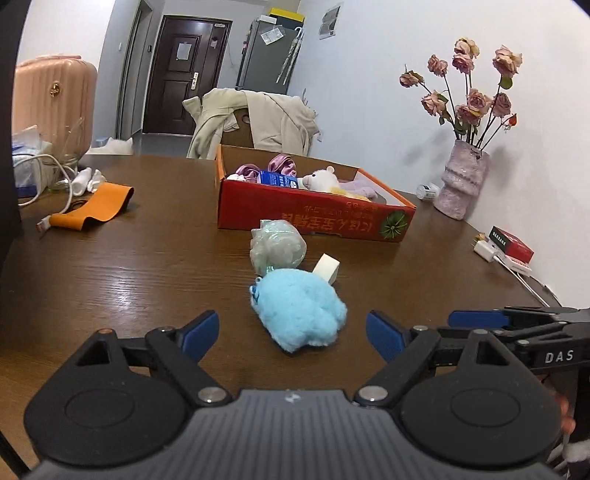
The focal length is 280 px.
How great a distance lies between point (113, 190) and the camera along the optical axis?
0.338 m

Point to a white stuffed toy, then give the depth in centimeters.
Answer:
(323, 179), 46.3 centimeters

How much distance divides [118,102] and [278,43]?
79.18 inches

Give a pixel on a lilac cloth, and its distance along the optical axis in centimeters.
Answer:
(360, 187), 53.3 centimeters

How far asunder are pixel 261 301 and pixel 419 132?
3.579ft

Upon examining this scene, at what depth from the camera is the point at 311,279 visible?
0.249 metres

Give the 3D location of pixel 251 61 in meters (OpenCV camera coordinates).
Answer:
(-0.456, -1.980, 2.456)

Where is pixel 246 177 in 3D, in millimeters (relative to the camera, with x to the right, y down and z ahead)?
(-85, -124, 481)

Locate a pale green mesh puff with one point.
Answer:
(277, 244)

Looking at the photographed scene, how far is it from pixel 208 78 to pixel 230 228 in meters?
4.504

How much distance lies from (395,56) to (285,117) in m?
0.690

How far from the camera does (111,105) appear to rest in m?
2.314

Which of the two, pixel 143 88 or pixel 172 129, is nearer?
pixel 143 88

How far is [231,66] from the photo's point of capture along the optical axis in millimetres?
3704

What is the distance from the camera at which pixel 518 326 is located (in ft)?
0.592

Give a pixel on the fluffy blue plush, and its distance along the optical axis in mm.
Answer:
[301, 308], 221 mm

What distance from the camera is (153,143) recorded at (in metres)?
3.393

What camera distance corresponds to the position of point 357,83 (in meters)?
1.444

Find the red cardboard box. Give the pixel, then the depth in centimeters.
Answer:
(313, 218), 39.6 centimeters

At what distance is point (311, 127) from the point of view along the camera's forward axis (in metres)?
1.148

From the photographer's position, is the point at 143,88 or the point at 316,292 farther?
the point at 143,88

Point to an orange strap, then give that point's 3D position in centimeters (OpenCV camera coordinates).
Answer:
(92, 207), at (-29.0, -5.7, 31.7)

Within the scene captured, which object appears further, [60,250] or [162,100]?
[162,100]
